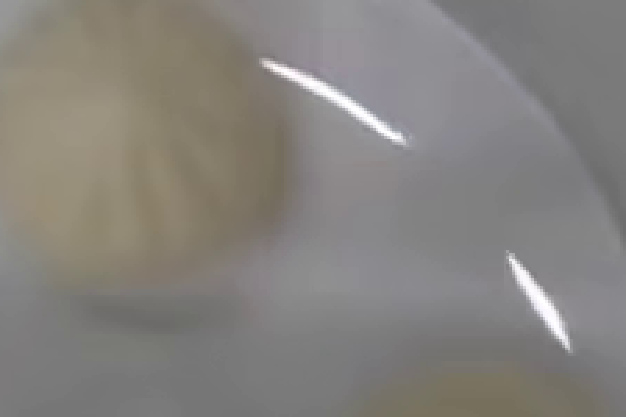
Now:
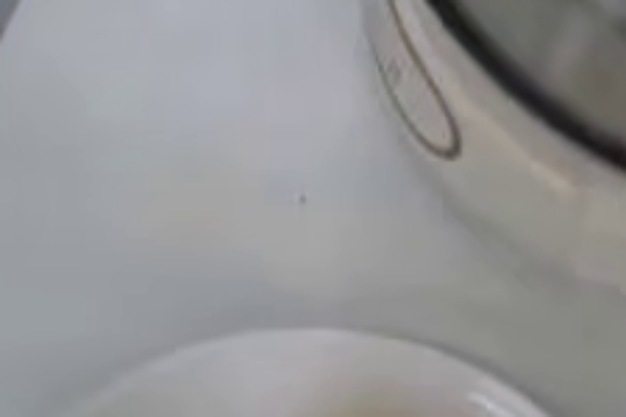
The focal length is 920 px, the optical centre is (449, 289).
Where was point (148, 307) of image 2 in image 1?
out of view
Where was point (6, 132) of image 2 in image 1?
out of view
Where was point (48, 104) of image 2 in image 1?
out of view
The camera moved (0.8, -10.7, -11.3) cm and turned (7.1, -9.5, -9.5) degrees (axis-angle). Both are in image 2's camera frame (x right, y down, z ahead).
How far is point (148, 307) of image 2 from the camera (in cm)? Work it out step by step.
In image 1: out of view, so can't triangulate
Depth ≈ 40.7 cm
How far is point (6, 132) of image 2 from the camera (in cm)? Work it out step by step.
In image 1: out of view, so can't triangulate
Depth ≈ 41.3 cm
